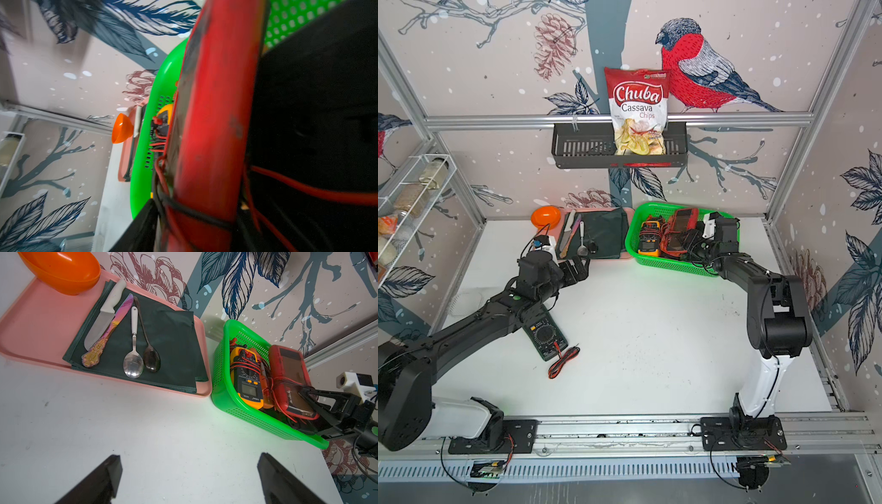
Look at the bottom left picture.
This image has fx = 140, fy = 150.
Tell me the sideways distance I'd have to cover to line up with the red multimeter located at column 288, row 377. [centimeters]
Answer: 23.5 centimetres to the right.
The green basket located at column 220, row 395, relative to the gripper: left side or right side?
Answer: Right.
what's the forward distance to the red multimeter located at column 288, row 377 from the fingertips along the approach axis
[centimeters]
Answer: 24.7 centimetres.
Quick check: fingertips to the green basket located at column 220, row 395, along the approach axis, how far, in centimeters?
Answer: 21.1 centimetres.
